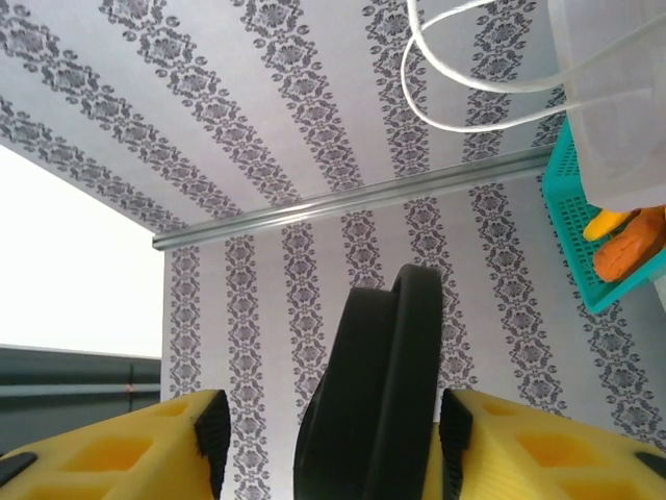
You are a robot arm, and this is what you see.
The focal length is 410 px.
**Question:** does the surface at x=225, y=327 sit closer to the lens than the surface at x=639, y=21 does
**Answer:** no

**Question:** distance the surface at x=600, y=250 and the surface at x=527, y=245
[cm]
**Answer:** 15.7 centimetres

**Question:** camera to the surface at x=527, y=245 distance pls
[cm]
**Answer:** 78.0 centimetres

